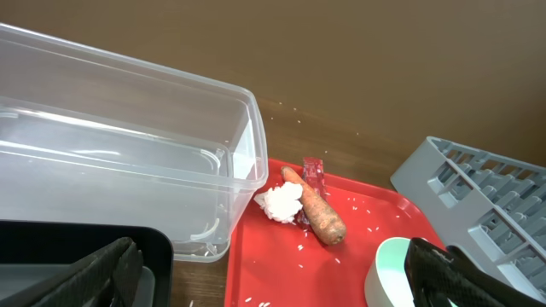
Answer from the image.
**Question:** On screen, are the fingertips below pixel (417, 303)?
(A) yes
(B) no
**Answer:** (B) no

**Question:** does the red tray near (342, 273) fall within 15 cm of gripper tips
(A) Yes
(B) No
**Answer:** (B) No

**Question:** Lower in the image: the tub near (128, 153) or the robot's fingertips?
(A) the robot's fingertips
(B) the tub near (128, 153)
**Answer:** (A) the robot's fingertips

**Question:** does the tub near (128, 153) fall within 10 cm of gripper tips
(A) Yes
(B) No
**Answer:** (B) No

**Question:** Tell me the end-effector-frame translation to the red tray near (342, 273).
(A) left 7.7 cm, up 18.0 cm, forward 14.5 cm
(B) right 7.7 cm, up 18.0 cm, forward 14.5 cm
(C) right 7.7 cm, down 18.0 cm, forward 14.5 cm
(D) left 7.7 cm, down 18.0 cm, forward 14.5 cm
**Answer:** (C) right 7.7 cm, down 18.0 cm, forward 14.5 cm

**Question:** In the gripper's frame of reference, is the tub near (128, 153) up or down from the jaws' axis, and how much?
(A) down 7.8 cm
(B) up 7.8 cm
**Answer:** (A) down 7.8 cm

